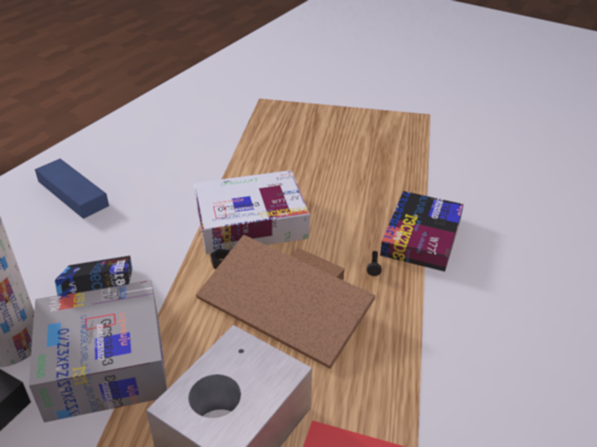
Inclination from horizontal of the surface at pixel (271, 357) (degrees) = 0
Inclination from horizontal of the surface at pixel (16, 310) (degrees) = 90
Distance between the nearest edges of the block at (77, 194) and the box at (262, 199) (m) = 0.094
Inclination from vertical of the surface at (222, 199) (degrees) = 90
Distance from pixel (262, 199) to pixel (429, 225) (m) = 0.170
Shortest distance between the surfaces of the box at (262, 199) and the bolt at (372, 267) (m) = 0.067
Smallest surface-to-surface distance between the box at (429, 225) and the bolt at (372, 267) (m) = 0.004
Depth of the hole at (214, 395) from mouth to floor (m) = 0.043
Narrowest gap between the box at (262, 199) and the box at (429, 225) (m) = 0.074
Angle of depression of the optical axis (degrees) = 39
